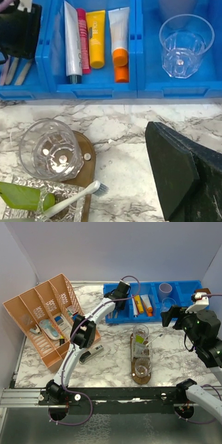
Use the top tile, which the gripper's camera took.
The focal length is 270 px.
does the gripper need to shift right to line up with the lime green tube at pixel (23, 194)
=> No
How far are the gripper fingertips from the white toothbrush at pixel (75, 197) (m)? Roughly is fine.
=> 0.19 m
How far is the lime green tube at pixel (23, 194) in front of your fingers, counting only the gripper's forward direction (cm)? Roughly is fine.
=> 3 cm
